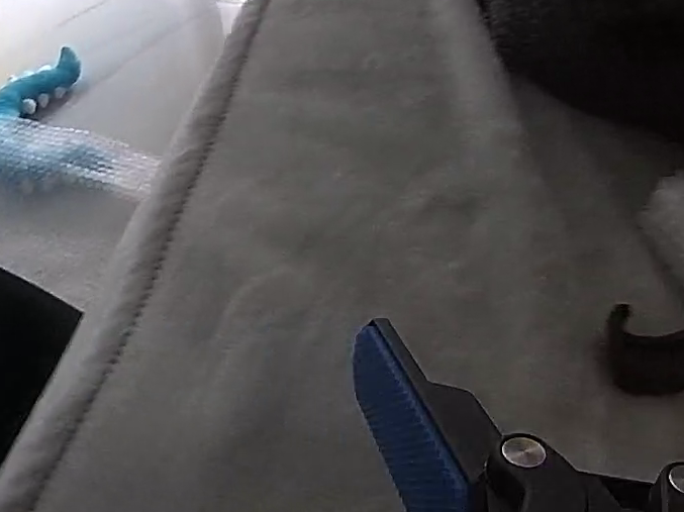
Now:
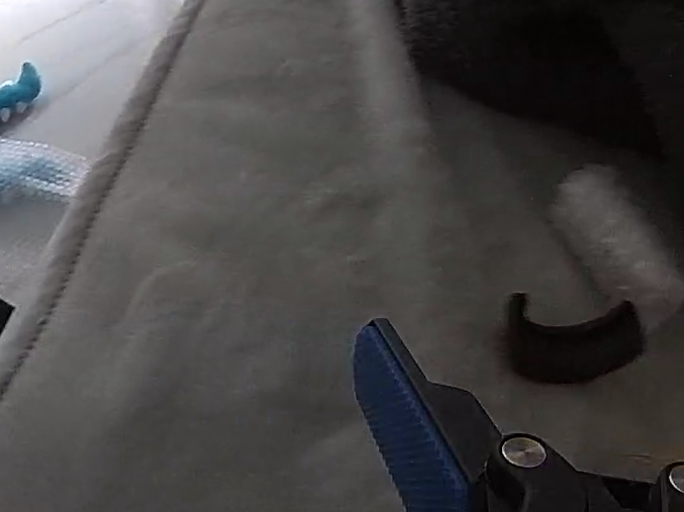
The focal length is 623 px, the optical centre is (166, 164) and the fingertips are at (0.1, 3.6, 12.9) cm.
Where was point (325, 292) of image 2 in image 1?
[428, 302]
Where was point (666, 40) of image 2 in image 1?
out of view
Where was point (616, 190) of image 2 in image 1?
out of view
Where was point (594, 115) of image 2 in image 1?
[682, 120]
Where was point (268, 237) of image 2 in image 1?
[366, 243]
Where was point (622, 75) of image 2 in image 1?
out of view
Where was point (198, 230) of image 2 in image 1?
[291, 234]
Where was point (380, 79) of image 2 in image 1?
[468, 75]
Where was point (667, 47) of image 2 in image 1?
out of view
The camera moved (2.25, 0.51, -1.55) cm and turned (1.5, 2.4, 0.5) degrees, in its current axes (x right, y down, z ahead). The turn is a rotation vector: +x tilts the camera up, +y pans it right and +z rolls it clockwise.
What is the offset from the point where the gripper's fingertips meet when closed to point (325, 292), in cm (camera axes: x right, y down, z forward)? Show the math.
In image 1: (428, 302)
Lens distortion: too large to triangulate
Estimated depth ≈ 19.4 cm
Right of the camera ≈ 5.2 cm
Down from the camera ≈ 4.1 cm
From the fingertips = (right, down, depth) − fingertips = (5.2, 4.1, 19.4) − (0.1, 3.6, 12.9) = (5.1, 0.5, 6.5) cm
Between the fingers? no
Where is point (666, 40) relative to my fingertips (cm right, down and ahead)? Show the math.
In image 1: out of view, so can't triangulate
Estimated depth ≈ 15.8 cm
Right of the camera ≈ 17.0 cm
Down from the camera ≈ -4.2 cm
From the fingertips = (right, down, depth) − fingertips = (17.0, -4.2, 15.8) − (0.1, 3.6, 12.9) = (16.9, -7.8, 2.9) cm
Between the fingers? no
